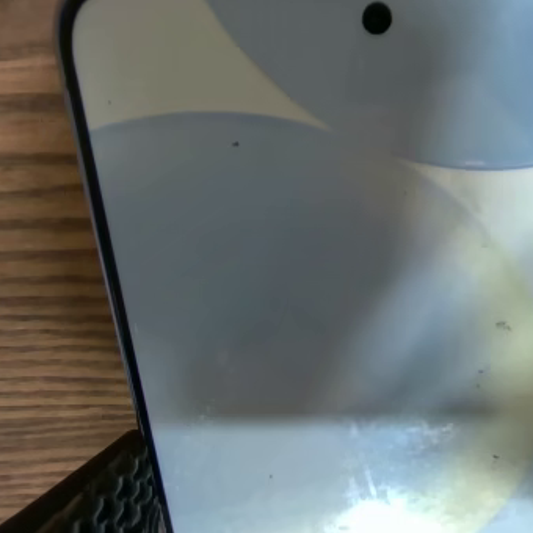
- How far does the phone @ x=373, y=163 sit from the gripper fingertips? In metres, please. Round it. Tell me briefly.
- Roughly 0.06 m.
